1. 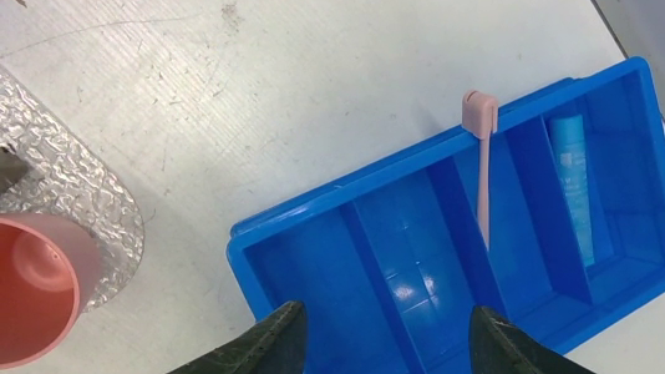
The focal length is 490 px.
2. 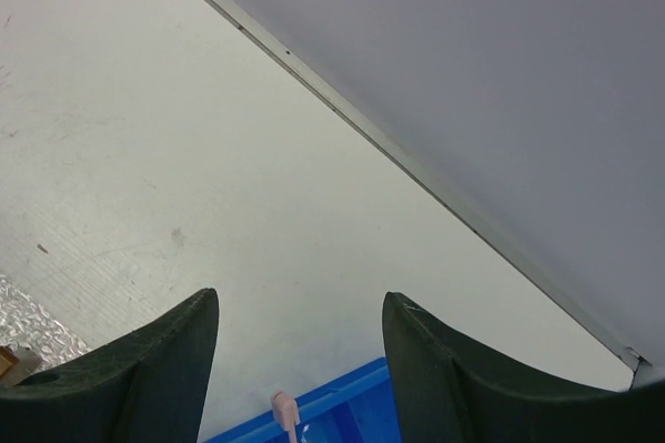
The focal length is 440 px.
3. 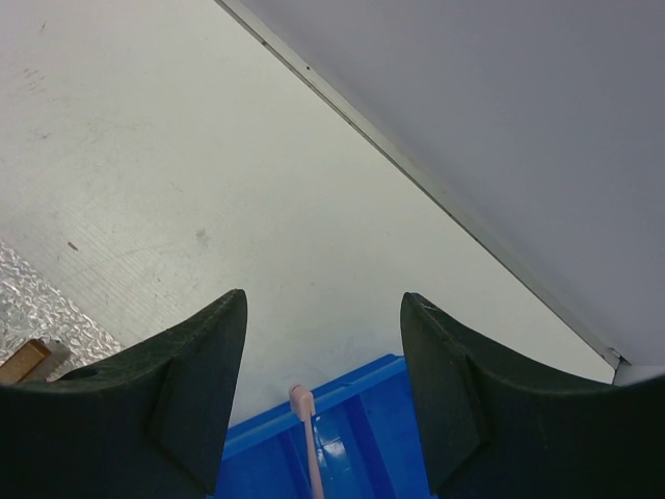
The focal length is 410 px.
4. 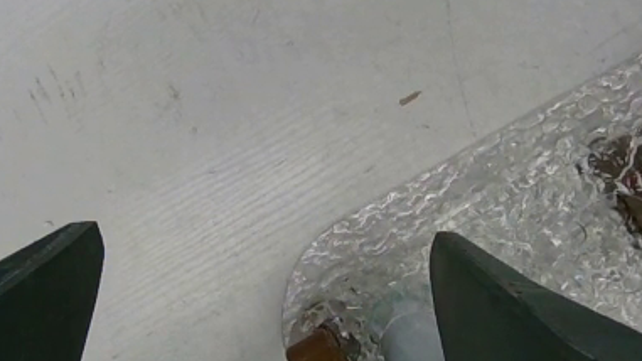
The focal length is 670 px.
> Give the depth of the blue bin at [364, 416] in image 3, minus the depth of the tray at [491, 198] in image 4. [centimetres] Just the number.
9.5
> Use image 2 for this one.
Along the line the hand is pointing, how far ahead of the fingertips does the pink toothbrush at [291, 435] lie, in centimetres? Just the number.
3.4
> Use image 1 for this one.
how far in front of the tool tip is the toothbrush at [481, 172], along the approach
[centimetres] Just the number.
19.6
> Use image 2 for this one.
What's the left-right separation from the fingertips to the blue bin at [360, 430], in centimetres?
5.6 to the right
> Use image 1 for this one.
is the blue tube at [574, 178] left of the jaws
No.
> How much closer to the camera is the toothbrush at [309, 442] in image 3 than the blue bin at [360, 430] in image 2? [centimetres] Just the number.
5.8
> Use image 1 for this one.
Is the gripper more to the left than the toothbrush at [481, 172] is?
Yes.
